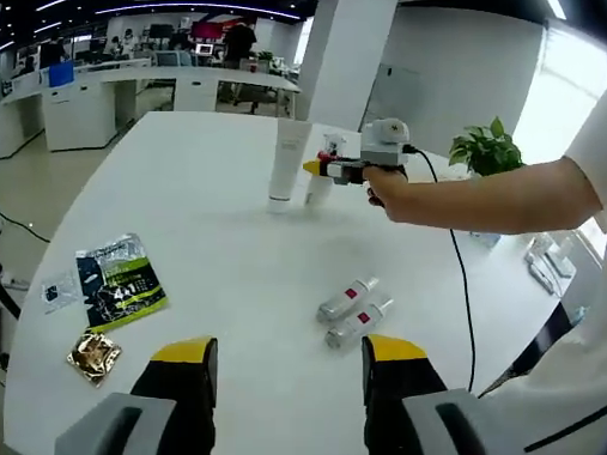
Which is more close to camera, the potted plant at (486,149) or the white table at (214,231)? the white table
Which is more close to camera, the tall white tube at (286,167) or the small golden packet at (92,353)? the small golden packet
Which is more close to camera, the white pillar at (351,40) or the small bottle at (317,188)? the small bottle
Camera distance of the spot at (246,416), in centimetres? 20.5 cm
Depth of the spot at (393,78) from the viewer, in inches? 114.0 in
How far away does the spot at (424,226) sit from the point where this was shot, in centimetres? 60.7 cm
